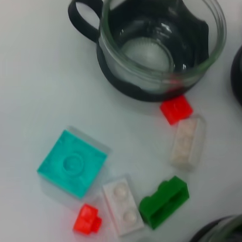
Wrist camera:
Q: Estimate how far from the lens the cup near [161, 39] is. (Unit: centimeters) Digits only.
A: 26
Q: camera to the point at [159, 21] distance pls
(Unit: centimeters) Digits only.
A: 26
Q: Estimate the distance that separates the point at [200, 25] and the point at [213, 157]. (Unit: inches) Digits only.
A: 3
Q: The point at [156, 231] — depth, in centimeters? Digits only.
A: 22
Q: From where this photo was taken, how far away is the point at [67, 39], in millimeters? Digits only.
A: 255
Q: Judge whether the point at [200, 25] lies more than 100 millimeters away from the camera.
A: yep
